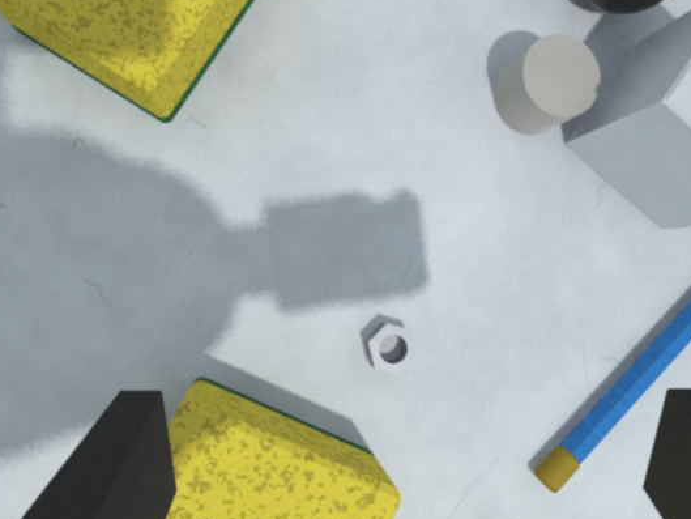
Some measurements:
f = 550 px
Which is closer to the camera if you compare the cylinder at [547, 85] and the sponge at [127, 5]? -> The sponge
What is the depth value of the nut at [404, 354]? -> 19.5 cm
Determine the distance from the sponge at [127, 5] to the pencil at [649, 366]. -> 21.5 cm
